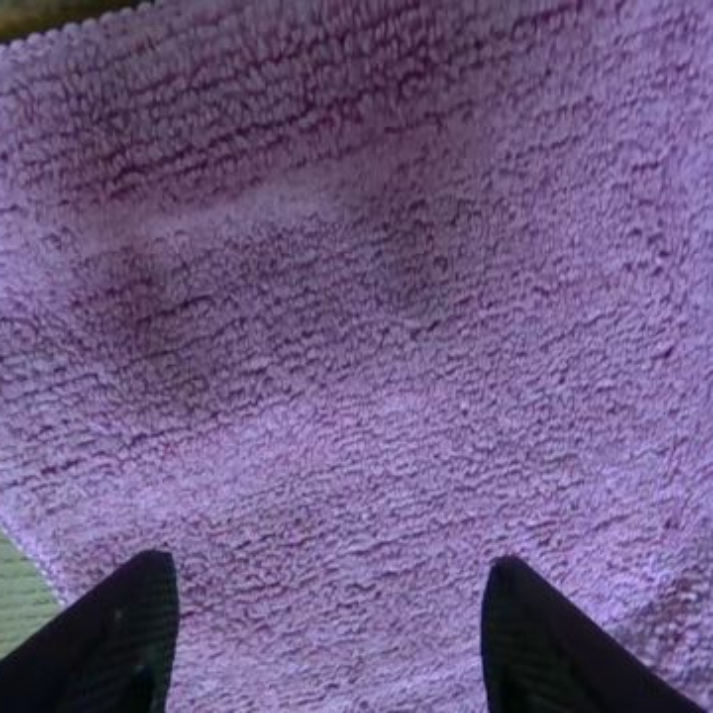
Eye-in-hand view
Along the gripper's forward direction, how far do the fingertips have left to the whole cloth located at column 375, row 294?
0.051 metres
Could you tell me how far to the left or right the whole cloth is from the fingers?
0.011 metres right
Teleop check: in the wrist view, should I jog up or down to line up with the whole cloth, and how far?
0.027 metres up
